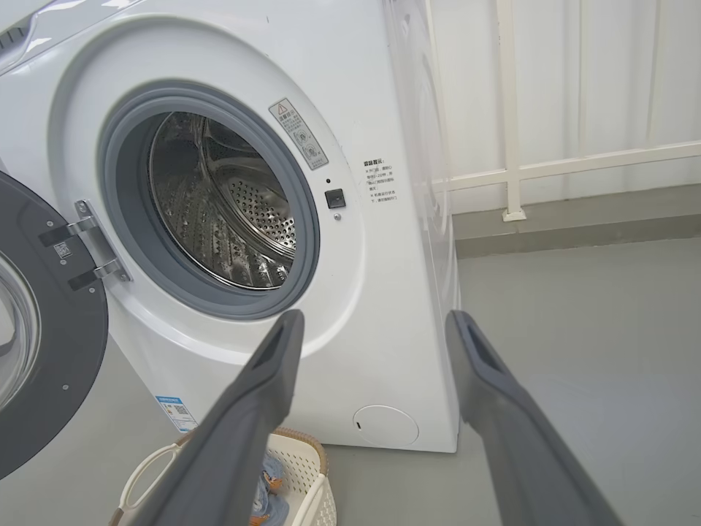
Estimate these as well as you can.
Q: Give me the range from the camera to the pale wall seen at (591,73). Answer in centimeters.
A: 85.5 centimetres
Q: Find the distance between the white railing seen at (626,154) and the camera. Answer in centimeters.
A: 90.9 centimetres
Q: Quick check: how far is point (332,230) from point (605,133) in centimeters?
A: 90.9 centimetres
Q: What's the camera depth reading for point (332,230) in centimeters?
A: 42.3 centimetres
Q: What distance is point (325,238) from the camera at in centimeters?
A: 43.2 centimetres
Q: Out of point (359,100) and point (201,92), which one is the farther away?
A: point (201,92)
